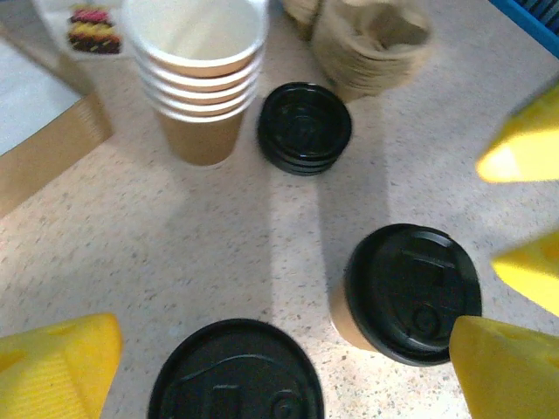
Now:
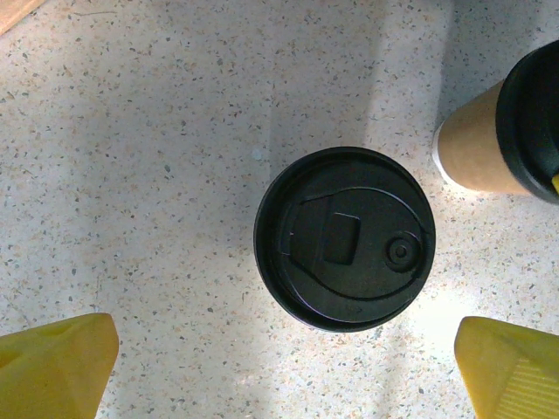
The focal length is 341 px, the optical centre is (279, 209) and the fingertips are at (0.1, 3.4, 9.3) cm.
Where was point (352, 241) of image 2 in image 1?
[236, 411]
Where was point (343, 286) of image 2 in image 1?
out of view
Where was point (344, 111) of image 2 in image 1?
[249, 276]
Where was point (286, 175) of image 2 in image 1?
[171, 358]
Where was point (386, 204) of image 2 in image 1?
[263, 368]
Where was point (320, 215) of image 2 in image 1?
[200, 392]
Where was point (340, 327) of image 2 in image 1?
out of view
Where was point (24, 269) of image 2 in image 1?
out of view
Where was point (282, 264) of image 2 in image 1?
out of view
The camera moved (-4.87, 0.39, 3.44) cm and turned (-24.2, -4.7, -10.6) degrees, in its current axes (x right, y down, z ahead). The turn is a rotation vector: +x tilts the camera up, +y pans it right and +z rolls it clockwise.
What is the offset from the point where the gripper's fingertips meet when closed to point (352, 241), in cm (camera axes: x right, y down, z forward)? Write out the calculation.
Match in image 1: (236, 411)
Lens distortion: small
Without the rotation = (236, 411) rotated by (24.2, 4.7, 10.6) degrees = (249, 240)
Parallax in x = 249 - 352 = -103 px
Pixels from centre = 249 - 279 = -30 px
Depth = (focal length × move right - pixels from centre × move ahead) / parallax = (341 × (-4.87) - (-30) × 3.44) / (-103) = (-1660.67 - (-103.2)) / (-103) = -1557.47 / (-103) = 15.1 cm
Right of the camera = (x - centre x) × depth / focal length = (352 - 279) × 15.1 / 341 = 3.2 cm
Down from the camera = (y - centre y) × depth / focal length = (241 - 209) × 15.1 / 341 = 1.4 cm
From the fingertips = (right, down, depth) - fingertips = (3.2, 1.4, 15.1) - (0.1, 3.4, 9.3) = (3.1, -2.0, 5.8) cm
Between the fingers? no
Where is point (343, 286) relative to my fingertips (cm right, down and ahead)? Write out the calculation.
Match in image 1: out of view, so can't triangulate
Depth ≈ 14.9 cm
Right of the camera = (x - centre x) × depth / focal length = (343 - 279) × 14.9 / 341 = 2.8 cm
Down from the camera = (y - centre y) × depth / focal length = (286 - 209) × 14.9 / 341 = 3.4 cm
From the fingertips = (right, down, depth) - fingertips = (2.8, 3.4, 14.9) - (0.1, 3.4, 9.3) = (2.7, 0.0, 5.6) cm
Between the fingers? no
